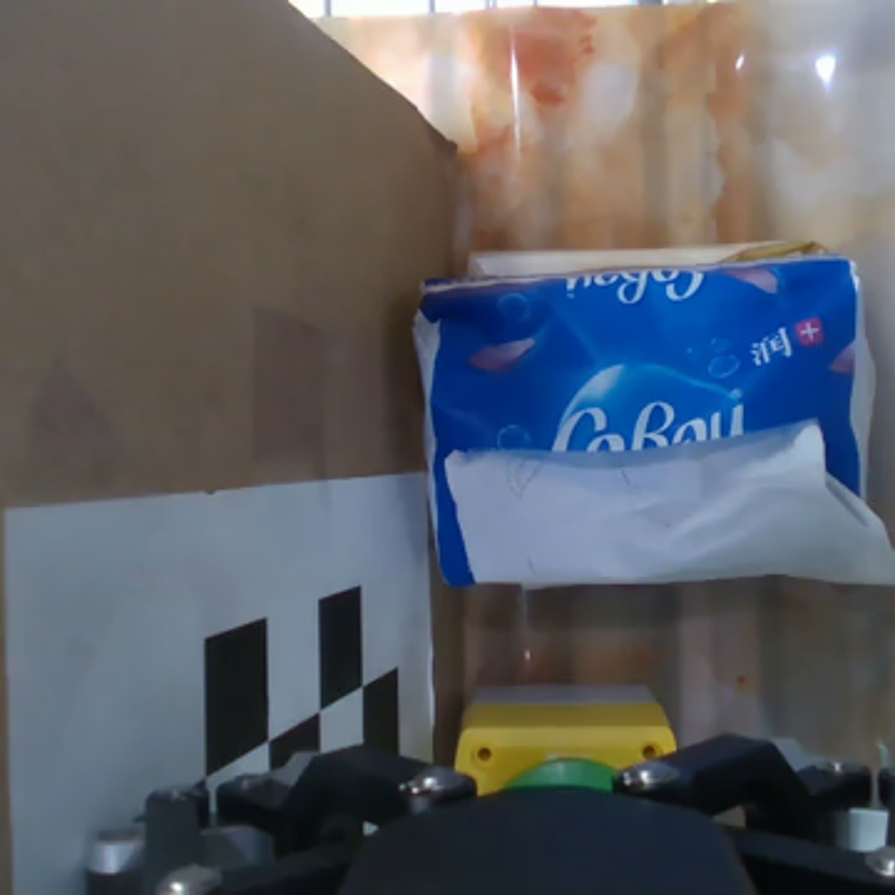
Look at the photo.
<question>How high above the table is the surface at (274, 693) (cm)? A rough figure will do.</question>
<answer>approximately 16 cm</answer>
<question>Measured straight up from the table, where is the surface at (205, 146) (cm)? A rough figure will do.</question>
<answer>approximately 18 cm</answer>
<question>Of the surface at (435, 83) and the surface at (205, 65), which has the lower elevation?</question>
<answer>the surface at (435, 83)</answer>
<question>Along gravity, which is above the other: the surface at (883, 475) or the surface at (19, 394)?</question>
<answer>the surface at (19, 394)</answer>
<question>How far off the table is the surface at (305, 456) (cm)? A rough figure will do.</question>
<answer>approximately 13 cm</answer>
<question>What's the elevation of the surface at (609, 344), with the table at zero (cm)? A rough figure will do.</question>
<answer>approximately 8 cm</answer>
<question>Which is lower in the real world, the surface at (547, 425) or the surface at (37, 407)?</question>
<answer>the surface at (547, 425)</answer>
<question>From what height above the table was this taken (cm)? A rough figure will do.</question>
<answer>approximately 43 cm</answer>
